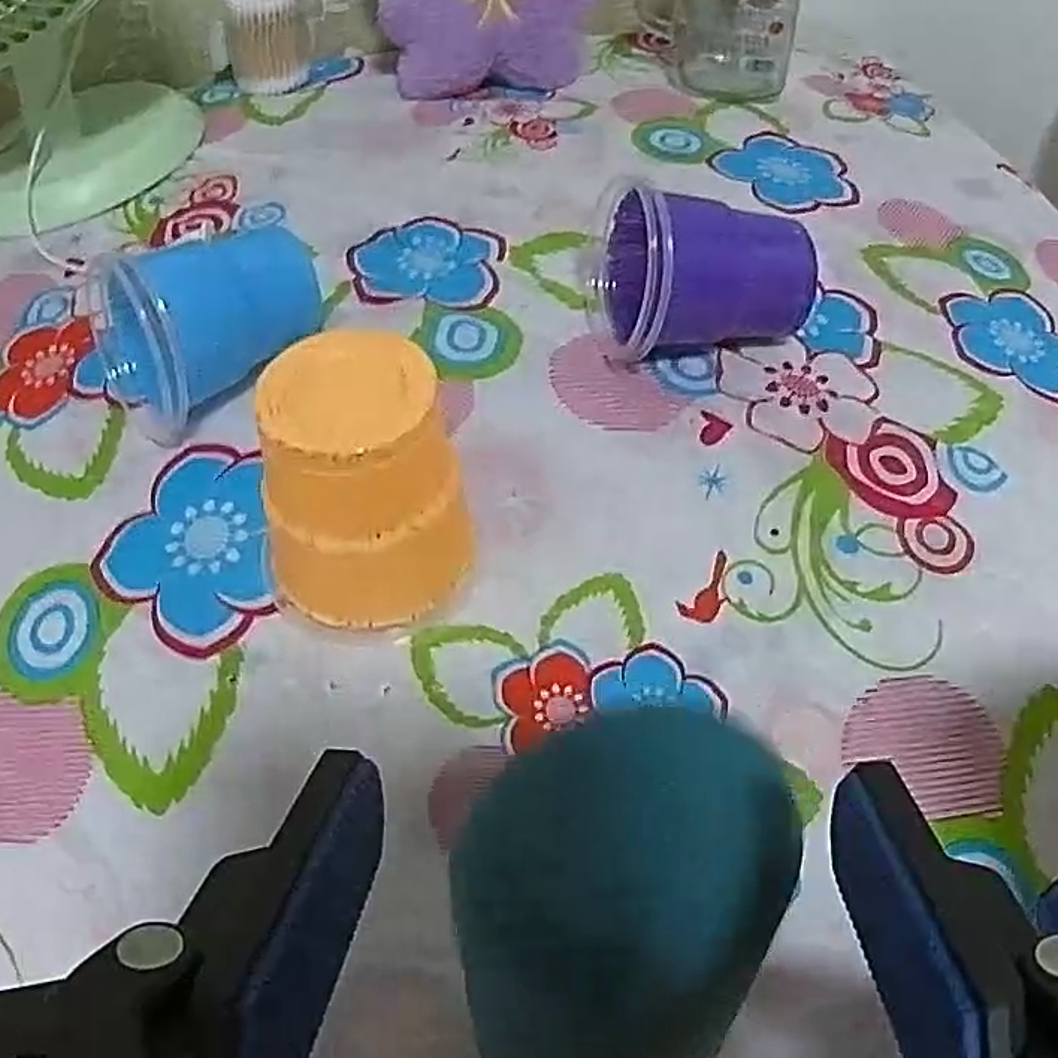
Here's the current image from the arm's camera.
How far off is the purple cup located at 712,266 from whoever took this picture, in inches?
Looking through the camera, the purple cup located at 712,266 is about 13.4 in away.
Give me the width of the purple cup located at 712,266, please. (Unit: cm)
The purple cup located at 712,266 is approximately 6.3 cm in width.
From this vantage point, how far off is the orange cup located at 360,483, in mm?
Relative to the camera, the orange cup located at 360,483 sits at a depth of 243 mm.
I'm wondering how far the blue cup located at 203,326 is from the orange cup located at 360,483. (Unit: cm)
The orange cup located at 360,483 and the blue cup located at 203,326 are 12.3 cm apart.
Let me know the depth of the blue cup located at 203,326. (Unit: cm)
The z-distance from the camera to the blue cup located at 203,326 is 31.1 cm.
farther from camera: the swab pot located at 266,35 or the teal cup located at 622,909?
Comparing how far the swab pot located at 266,35 and the teal cup located at 622,909 are from the camera, the farther is the swab pot.
